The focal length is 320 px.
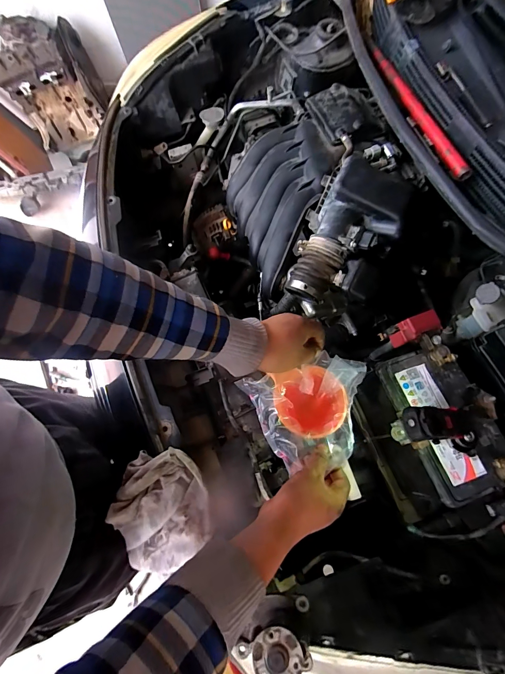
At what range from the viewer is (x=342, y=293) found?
68.7 centimetres

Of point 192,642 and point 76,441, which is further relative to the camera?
point 76,441

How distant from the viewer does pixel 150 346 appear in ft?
1.063

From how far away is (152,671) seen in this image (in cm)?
25.2

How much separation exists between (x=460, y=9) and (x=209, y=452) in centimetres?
94.5

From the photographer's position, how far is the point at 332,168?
64.7 centimetres

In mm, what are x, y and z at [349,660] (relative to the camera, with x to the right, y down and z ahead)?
(117, 392, 386)

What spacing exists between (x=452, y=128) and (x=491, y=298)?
0.947 ft

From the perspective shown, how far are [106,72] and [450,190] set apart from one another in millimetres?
1926

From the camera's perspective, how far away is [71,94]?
4.784 feet

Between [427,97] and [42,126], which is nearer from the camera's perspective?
[427,97]

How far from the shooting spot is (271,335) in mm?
400

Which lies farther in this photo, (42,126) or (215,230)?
(42,126)

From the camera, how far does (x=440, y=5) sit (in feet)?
1.898

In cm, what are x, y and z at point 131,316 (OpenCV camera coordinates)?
(-11.3, -2.0, 29.8)

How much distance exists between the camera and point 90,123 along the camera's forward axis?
1.550 m

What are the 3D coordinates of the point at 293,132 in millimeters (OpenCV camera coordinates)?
(93, -460, 716)

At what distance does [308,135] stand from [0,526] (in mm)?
808

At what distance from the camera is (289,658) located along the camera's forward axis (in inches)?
13.79

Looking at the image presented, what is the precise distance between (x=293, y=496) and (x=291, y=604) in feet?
0.500

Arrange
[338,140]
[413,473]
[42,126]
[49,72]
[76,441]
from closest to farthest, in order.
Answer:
1. [76,441]
2. [413,473]
3. [338,140]
4. [49,72]
5. [42,126]

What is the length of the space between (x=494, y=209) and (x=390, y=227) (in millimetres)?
156

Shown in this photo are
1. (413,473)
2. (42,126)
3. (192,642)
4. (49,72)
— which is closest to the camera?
(192,642)
